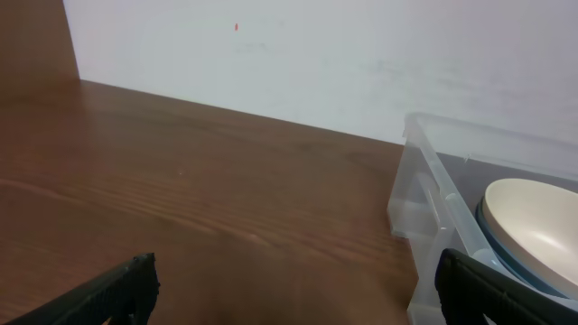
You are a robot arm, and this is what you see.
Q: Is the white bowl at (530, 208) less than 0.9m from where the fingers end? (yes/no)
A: Yes
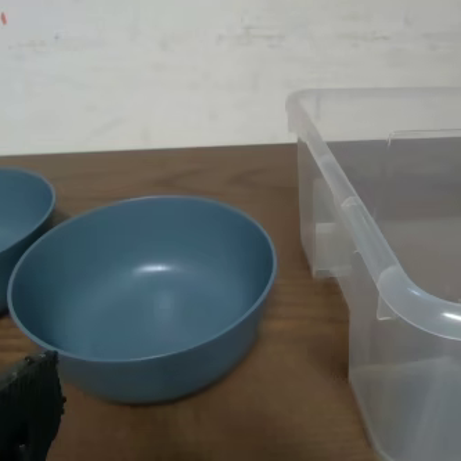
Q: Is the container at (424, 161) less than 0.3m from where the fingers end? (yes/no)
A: No
